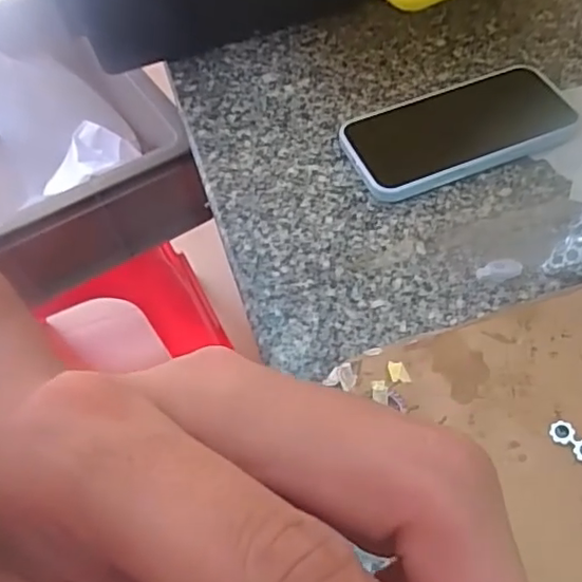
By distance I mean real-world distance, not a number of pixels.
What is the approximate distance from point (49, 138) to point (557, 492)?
76.9 cm

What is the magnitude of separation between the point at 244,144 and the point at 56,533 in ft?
1.350

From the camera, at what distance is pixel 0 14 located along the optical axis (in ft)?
2.593

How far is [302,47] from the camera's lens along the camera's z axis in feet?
1.773

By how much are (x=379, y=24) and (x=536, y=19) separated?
13.6cm

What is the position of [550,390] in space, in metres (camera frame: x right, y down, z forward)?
(0.143, 0.055, 0.315)

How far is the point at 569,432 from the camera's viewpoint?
0.296 m

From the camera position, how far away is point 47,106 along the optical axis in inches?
32.52

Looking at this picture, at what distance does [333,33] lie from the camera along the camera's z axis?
547 mm

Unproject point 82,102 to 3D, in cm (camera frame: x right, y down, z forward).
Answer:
(-25.4, -22.8, 80.7)

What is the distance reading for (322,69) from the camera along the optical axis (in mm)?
521

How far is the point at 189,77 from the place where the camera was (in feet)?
1.743

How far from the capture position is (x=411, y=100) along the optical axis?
18.67 inches

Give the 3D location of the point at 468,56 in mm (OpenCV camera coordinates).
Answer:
(151, -191, 515)

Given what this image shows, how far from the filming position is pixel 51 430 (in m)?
0.089

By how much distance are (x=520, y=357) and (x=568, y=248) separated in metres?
0.084
